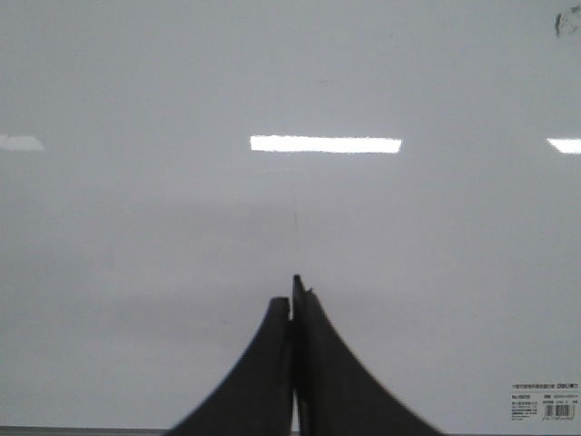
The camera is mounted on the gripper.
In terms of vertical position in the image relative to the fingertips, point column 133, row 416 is further down.
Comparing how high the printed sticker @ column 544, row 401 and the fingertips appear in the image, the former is lower.
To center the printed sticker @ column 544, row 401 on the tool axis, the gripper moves 18.4 cm right and 17.9 cm down.
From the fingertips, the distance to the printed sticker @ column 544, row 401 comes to 30.4 cm.
